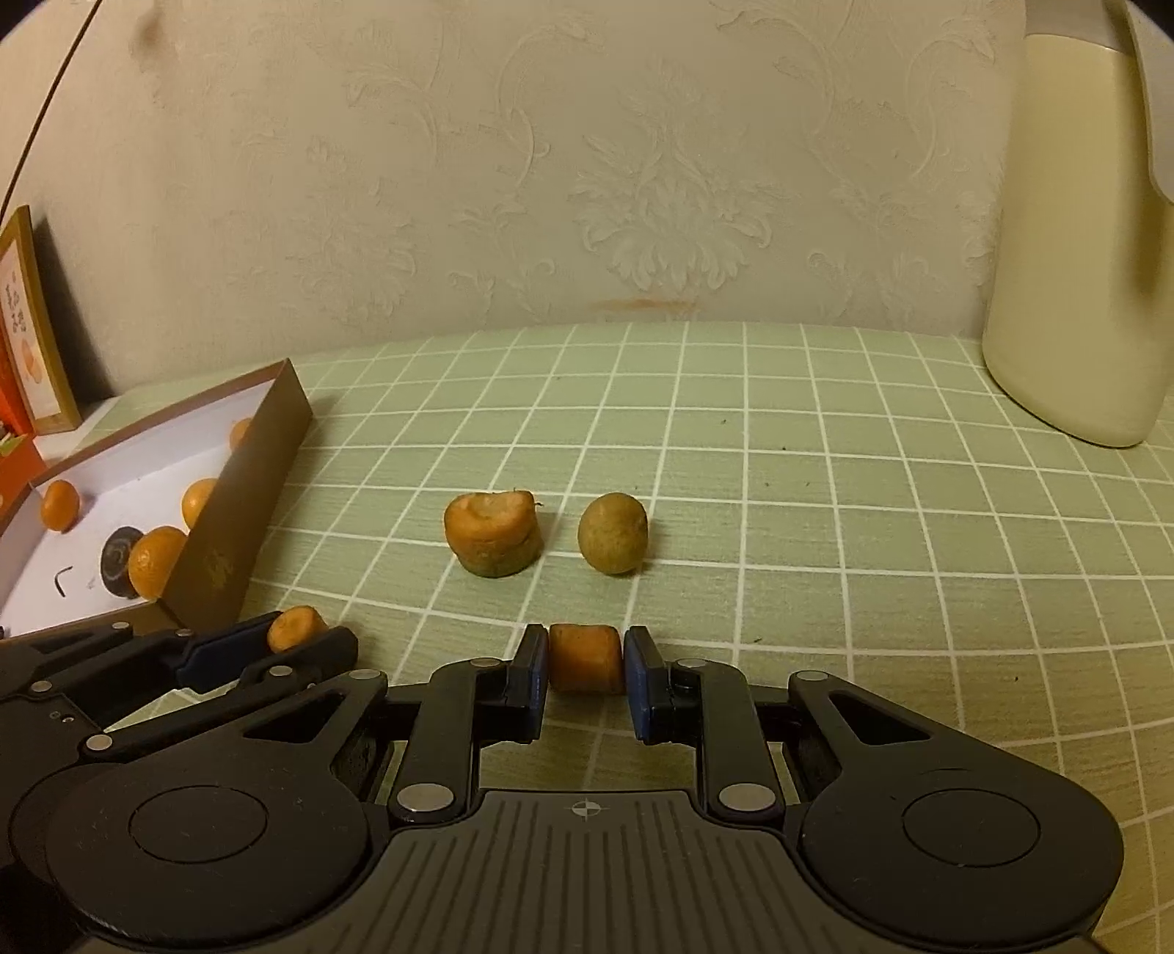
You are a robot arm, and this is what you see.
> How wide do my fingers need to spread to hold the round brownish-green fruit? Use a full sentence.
Measured across, the round brownish-green fruit comes to 0.025 metres.
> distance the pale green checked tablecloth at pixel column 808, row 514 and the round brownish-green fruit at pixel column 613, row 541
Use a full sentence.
The segment joining the pale green checked tablecloth and the round brownish-green fruit has a length of 0.082 metres.
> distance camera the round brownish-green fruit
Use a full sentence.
The camera depth at the round brownish-green fruit is 0.189 metres.
